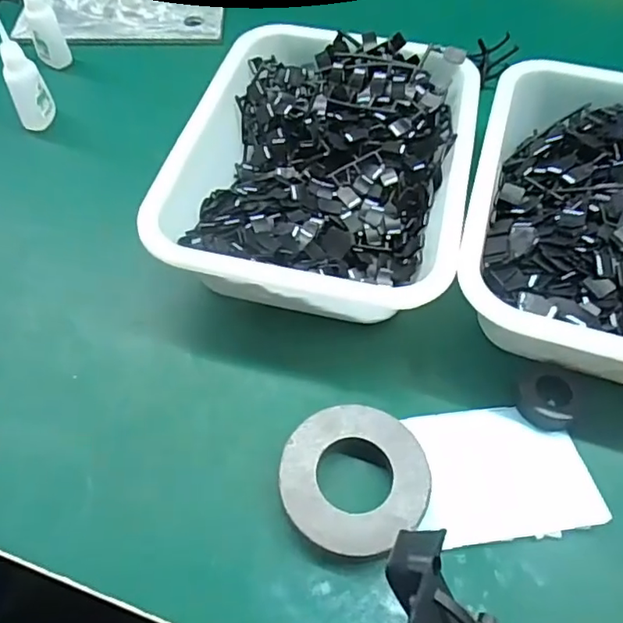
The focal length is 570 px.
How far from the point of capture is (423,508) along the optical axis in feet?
0.943

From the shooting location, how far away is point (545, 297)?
32.2cm

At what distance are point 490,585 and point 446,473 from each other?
0.058 meters

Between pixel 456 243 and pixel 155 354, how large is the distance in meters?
0.192

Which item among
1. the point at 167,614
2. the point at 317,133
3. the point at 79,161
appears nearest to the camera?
the point at 167,614

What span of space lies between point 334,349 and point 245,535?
0.120 meters

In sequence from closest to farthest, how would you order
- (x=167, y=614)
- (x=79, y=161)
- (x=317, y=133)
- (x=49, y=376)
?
(x=167, y=614)
(x=49, y=376)
(x=317, y=133)
(x=79, y=161)

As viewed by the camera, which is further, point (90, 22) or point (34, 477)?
point (90, 22)

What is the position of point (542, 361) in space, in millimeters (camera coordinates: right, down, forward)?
(138, 30, 343)

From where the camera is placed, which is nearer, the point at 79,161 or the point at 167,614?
the point at 167,614

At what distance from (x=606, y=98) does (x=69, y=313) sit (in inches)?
16.33

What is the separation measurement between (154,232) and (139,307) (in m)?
0.067

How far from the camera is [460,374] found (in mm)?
340

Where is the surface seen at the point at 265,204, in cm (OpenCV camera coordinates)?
(-3.0, -7.1, 38.1)

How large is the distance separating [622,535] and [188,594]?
0.219m

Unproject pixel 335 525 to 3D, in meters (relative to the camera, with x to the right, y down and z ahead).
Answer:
(0.012, 0.104, 0.279)

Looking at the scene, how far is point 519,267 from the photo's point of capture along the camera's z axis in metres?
0.335

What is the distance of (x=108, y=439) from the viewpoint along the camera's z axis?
0.322m

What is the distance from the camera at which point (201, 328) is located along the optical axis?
1.186ft

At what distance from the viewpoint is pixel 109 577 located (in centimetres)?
28.0

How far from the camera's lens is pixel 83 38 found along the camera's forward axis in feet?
1.783

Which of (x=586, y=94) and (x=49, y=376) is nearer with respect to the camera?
(x=49, y=376)

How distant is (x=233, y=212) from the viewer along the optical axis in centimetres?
37.1
